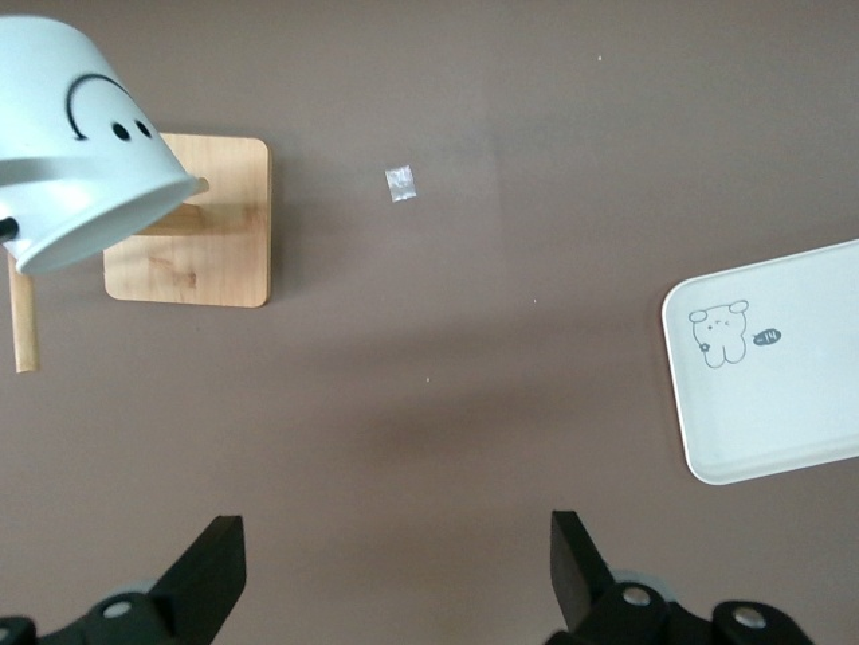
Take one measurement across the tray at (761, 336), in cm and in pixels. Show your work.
True span ~ 21.8 cm
Edges: (756, 263), (794, 468)
Apparent span = sqrt((794 - 756)**2 + (468 - 263)**2) = 208 px
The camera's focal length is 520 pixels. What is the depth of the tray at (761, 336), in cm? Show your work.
Depth = focal length * true span / apparent span = 520 * 21.8 / 208 = 54.5 cm
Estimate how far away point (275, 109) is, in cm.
48.5
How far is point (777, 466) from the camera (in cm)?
53.3
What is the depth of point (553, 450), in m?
0.537
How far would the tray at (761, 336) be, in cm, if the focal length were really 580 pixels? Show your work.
Depth = focal length * true span / apparent span = 580 * 21.8 / 208 = 60.8 cm
